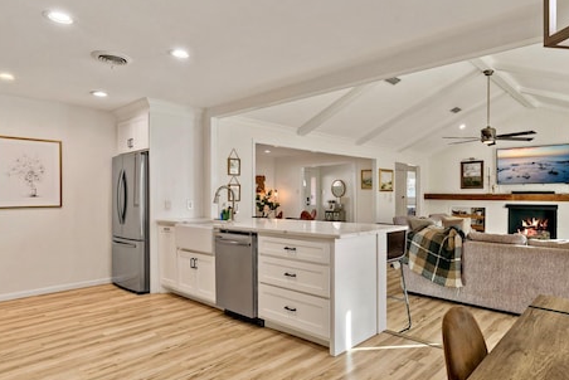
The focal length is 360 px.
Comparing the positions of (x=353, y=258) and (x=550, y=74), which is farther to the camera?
(x=550, y=74)

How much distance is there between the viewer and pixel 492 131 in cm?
530

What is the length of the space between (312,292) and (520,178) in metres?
7.08

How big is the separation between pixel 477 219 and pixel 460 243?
5.31m

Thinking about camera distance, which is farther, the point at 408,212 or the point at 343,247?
the point at 408,212

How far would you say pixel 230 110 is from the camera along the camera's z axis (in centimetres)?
459

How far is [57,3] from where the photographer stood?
2.34 m

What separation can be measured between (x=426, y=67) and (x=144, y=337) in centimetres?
318

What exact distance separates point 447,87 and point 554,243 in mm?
3355

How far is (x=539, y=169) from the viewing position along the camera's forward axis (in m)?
7.28

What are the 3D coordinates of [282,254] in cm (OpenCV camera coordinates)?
(0, 54, 302)

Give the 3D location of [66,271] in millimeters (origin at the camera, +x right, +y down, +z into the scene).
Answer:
(-2657, 1011, 4862)

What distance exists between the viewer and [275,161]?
1048 cm

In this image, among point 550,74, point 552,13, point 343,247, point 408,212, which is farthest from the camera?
point 408,212

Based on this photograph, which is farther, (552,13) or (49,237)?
(49,237)

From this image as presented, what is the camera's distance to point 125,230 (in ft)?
15.7

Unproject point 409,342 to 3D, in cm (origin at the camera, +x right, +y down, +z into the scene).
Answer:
(100, 122, 275)

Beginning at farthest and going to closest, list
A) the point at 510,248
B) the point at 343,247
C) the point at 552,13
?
the point at 510,248 → the point at 343,247 → the point at 552,13

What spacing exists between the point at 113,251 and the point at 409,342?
3.97m

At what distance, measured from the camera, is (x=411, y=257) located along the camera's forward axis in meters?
3.92

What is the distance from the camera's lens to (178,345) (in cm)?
296

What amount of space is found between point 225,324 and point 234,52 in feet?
7.79

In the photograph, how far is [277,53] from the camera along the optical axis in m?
3.00
